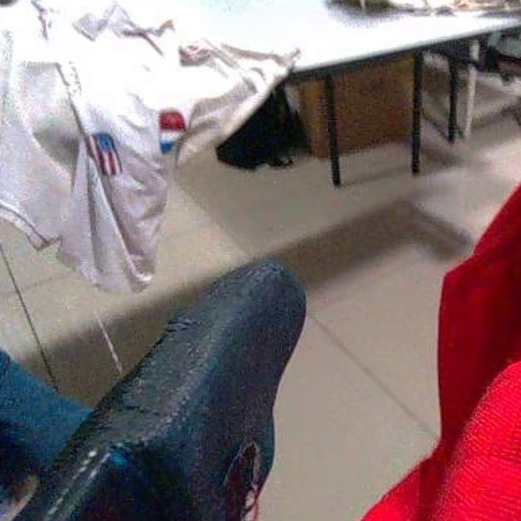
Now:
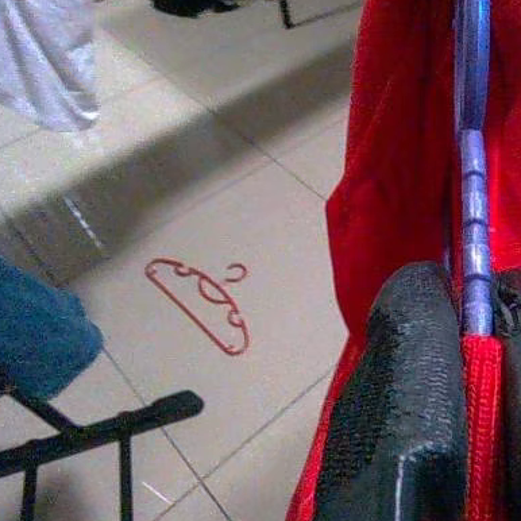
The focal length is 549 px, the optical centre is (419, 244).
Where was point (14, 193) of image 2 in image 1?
[54, 328]
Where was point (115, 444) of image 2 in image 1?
out of view
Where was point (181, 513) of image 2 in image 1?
out of view
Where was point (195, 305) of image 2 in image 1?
hidden
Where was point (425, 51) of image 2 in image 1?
moved
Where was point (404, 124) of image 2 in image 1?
moved
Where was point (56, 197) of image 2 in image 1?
[92, 335]
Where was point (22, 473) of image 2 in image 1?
out of view
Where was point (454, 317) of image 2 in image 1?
on the gripper
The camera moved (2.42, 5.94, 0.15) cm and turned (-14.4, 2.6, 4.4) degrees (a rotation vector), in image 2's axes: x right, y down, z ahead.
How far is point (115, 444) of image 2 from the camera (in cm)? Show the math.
Match in image 1: out of view, so can't triangulate
Estimated depth ≈ 88.2 cm
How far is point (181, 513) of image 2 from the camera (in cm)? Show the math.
Match in image 1: out of view, so can't triangulate
Estimated depth ≈ 82.2 cm
